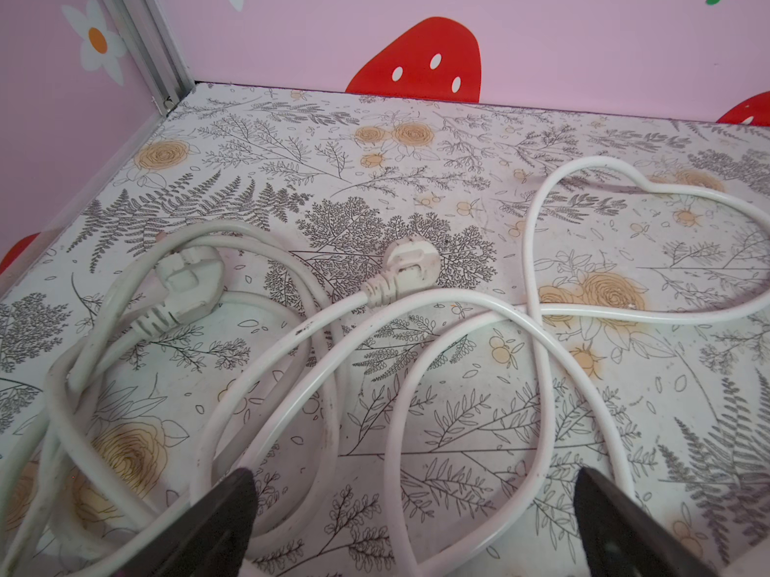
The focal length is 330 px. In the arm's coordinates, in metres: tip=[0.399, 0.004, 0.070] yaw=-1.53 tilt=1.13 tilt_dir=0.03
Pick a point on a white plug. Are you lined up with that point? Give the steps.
White plug: at (410, 273)
Going straight down, the gripper lands at: (416, 509)
Offset right in the picture: about -0.005 m
Offset up in the picture: about 0.094 m
Picture right, in the arm's axes = (cos(yaw), sin(yaw)) = (cos(-1.53), sin(-1.53)) = (0.041, -0.999)
Picture up, in the arm's axes = (-sin(yaw), cos(yaw)) = (0.999, 0.041)
Move = offset right * picture right + offset up * picture up = -0.005 * (0.041, -0.999) + 0.094 * (0.999, 0.041) = (0.094, 0.009) m
Goal = tip + move = (0.399, 0.004) + (0.094, 0.009) = (0.493, 0.013) m
Length of the move = sqrt(0.094^2 + 0.009^2) = 0.094 m
Lined up (within 0.02 m)? 0.094 >= 0.02, so no
